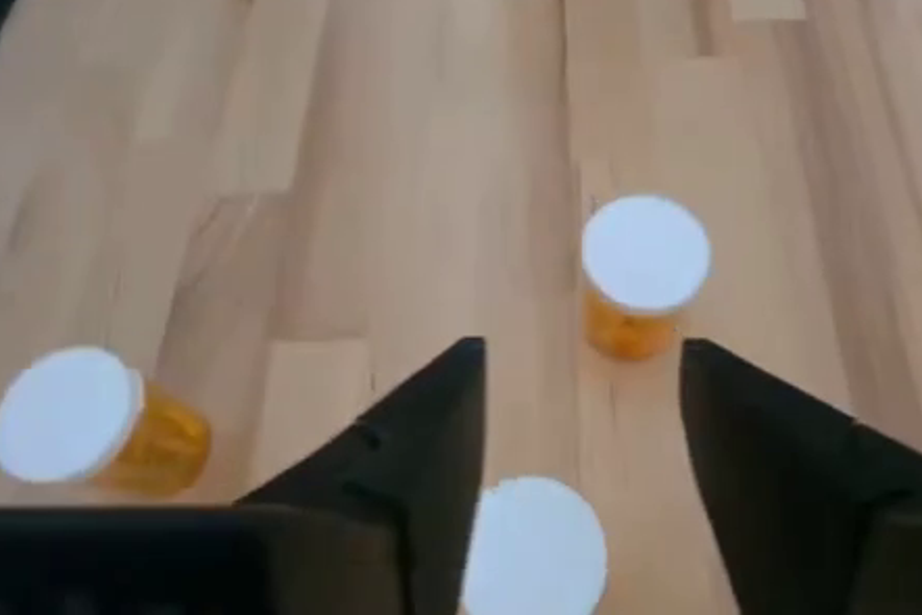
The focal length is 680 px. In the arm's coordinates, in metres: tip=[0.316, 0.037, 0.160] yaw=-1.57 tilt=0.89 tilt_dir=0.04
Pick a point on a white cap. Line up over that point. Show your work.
White cap: at (69, 407)
Spot straight below the gripper: (582, 489)
Offset right in the picture ≈ -0.164 m
Offset up in the picture ≈ 0.026 m
Picture right, in the arm's axes = (cos(yaw), sin(yaw)) = (cos(-1.57), sin(-1.57)) = (0.001, -1.000)
Picture up, in the arm's axes = (-sin(yaw), cos(yaw)) = (1.000, 0.001)
Move = offset right × picture right + offset up × picture up = -0.164 × (0.001, -1.000) + 0.026 × (1.000, 0.001) = (0.026, 0.164) m
New position = tip + move = (0.316, 0.037) + (0.026, 0.164) = (0.342, 0.201) m
Distance to move = √(0.026² + 0.164²) = 0.166 m
Lined up before moving (within 0.02 m)? 0.166 ≥ 0.02, so no
